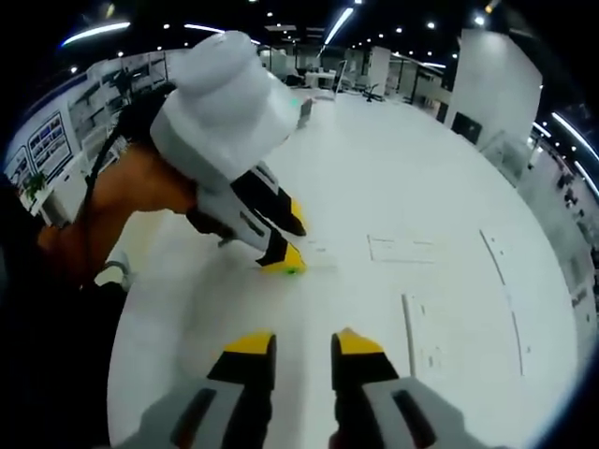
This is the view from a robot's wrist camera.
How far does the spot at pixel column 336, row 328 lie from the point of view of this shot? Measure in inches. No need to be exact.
Maybe 7 inches.
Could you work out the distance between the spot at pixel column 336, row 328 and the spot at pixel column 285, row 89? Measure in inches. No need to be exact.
Roughly 8 inches in a straight line.
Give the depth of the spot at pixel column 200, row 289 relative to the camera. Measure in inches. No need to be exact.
It's roughly 8 inches from the lens.
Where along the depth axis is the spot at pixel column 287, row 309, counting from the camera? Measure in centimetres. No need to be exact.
The depth is 19 centimetres.
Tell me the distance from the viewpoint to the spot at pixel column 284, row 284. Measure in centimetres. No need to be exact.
The camera is 21 centimetres from the spot at pixel column 284, row 284.
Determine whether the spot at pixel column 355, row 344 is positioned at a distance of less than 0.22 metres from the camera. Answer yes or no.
yes
